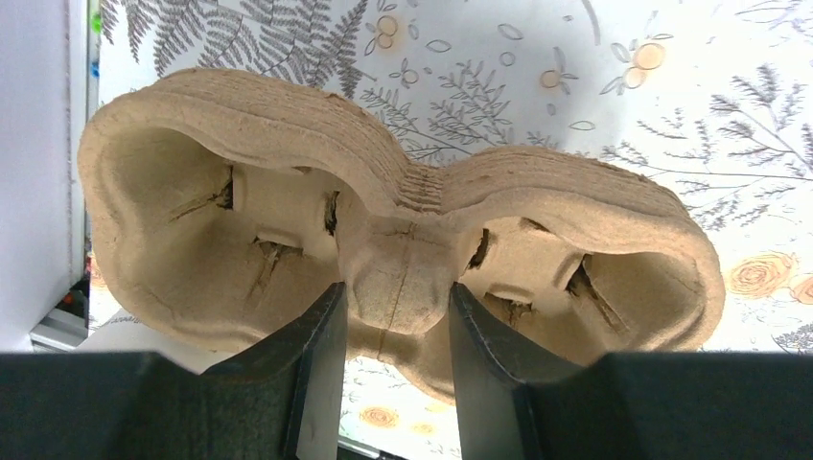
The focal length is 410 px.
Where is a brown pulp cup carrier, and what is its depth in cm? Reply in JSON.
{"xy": [261, 195], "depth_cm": 16.4}
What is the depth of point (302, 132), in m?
0.12
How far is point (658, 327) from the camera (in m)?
0.14
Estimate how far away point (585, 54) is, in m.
0.18
